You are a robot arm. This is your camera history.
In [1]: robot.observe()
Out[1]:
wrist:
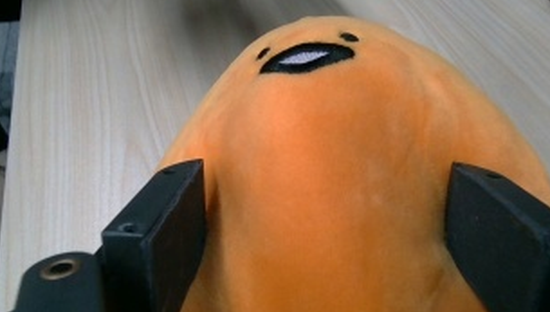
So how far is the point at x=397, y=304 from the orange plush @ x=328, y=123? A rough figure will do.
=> It's about 2 inches.
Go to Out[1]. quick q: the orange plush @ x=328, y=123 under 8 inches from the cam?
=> yes
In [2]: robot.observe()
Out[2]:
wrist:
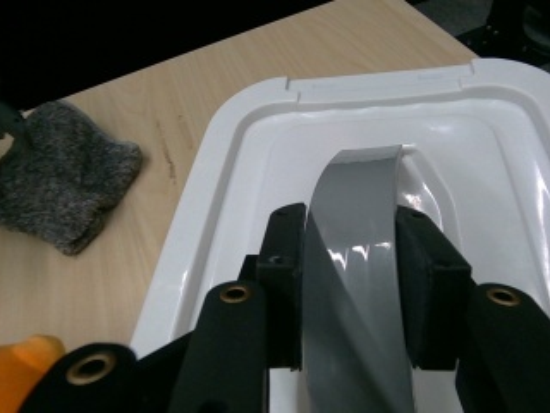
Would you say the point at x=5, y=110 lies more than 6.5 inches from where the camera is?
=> yes
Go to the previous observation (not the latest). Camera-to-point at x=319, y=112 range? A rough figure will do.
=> Estimated at 4 inches.
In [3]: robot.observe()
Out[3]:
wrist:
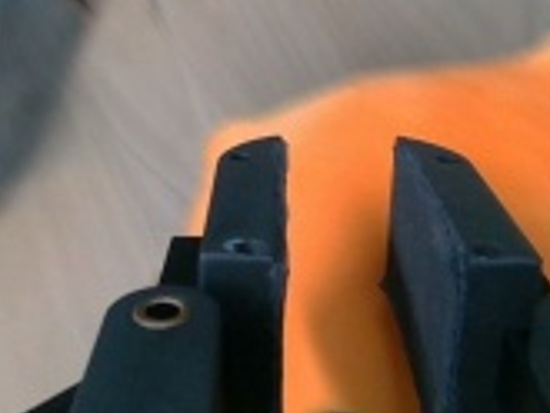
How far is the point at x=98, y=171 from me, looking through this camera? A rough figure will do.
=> It's 11 inches away.
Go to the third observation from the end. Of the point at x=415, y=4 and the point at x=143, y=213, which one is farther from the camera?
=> Looks like the point at x=415, y=4.
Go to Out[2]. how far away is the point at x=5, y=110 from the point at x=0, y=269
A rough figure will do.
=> It's about 6 inches.
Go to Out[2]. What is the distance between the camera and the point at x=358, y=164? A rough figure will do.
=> Looks like 4 inches.
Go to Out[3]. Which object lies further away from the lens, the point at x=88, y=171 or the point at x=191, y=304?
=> The farther one is the point at x=88, y=171.
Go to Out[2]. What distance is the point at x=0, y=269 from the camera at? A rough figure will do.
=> The point at x=0, y=269 sits about 13 inches away.
